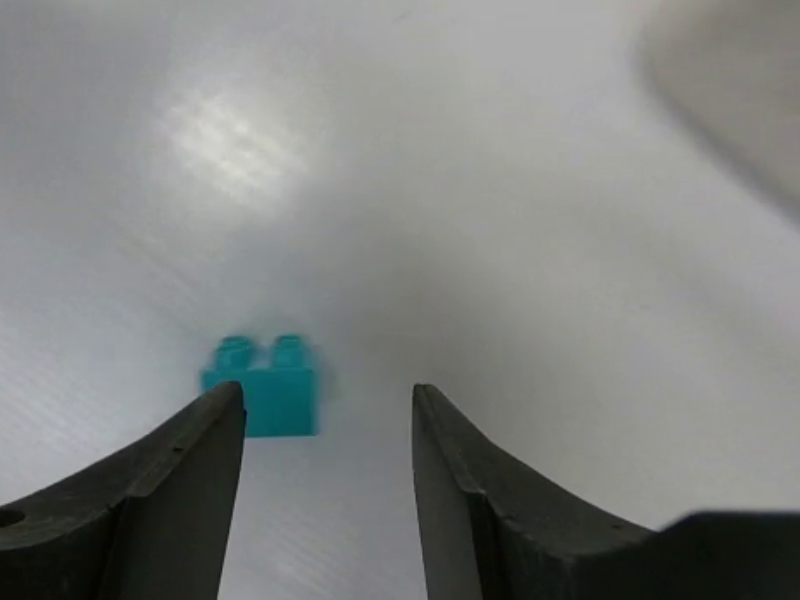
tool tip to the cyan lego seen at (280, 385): 28 millimeters.
